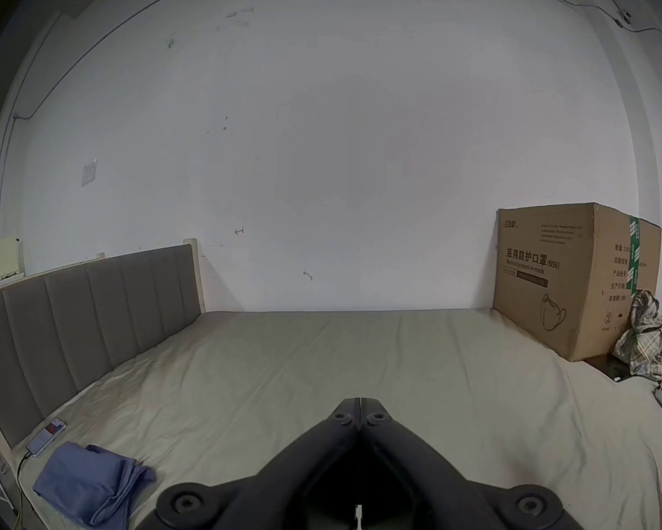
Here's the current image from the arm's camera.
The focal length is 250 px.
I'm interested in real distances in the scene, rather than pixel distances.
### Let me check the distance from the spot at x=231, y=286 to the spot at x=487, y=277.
1273 mm.

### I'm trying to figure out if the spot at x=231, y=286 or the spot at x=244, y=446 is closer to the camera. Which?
The spot at x=244, y=446.

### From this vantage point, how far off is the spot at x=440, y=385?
508 mm.

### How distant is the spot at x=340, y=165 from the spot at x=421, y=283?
650 mm.

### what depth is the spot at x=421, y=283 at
1103 mm.

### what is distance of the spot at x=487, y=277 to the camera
1062 mm.

